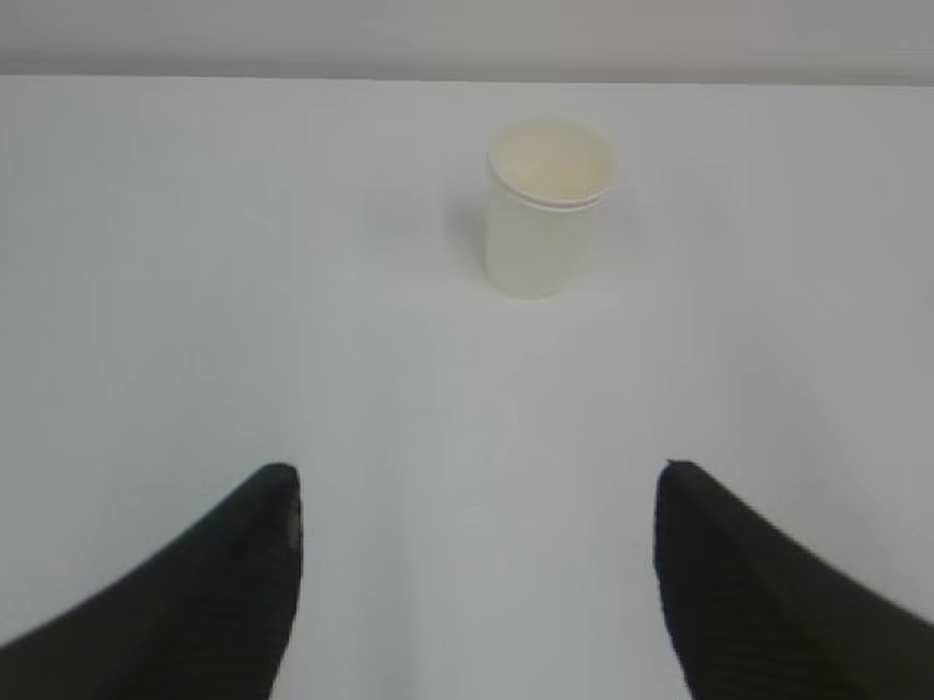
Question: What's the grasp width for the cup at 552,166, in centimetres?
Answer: approximately 5.9 centimetres

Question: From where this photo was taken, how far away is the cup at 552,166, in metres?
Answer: approximately 0.422 metres

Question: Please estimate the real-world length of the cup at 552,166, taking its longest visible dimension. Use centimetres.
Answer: approximately 10.2 centimetres

